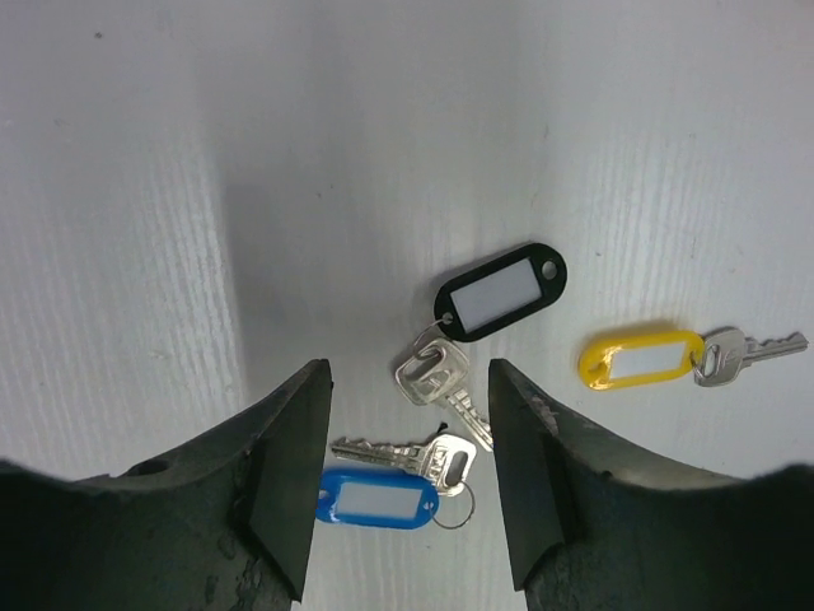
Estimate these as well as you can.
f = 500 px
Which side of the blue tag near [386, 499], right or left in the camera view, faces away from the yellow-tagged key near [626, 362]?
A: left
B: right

A: left

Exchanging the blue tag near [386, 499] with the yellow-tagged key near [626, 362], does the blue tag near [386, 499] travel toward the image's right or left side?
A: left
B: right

B: right

